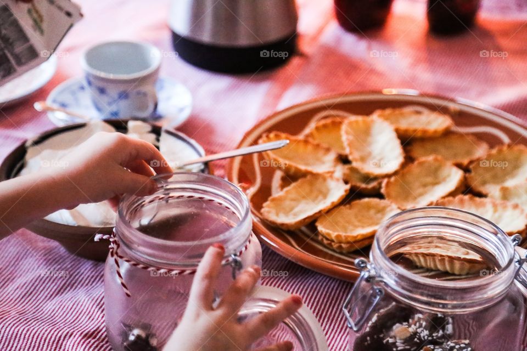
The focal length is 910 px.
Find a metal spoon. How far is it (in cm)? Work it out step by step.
Location: (237, 152)
Opposite edges: (177, 165), (289, 142)
Span in the image = sqrt((289 - 177)^2 + (165 - 142)^2) = 114 px
Real span: about 9.3 cm
Distance = focal length * real span / span in the image = 910 * 9.3 / 114 = 74.2 cm
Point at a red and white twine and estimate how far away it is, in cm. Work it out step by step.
Location: (149, 267)
Opposite edges: (110, 255), (239, 255)
Span in the image = 239 - 110 = 129 px
Real span: about 8.7 cm
Distance = focal length * real span / span in the image = 910 * 8.7 / 129 = 61.4 cm
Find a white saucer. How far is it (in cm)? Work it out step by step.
Location: (84, 105)
Opposite edges: (45, 101), (191, 103)
Span in the image = sqrt((191 - 45)^2 + (103 - 101)^2) = 146 px
Real span: about 14.7 cm
Distance = focal length * real span / span in the image = 910 * 14.7 / 146 = 91.6 cm
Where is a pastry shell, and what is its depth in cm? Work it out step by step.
Location: (303, 201)
Opposite edges: (264, 218), (346, 184)
Span in the image = sqrt((346 - 264)^2 + (218 - 184)^2) = 89 px
Real span: about 7.5 cm
Distance = focal length * real span / span in the image = 910 * 7.5 / 89 = 76.7 cm
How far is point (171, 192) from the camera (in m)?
0.637
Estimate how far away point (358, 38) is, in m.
1.054
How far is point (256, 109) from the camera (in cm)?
93.3
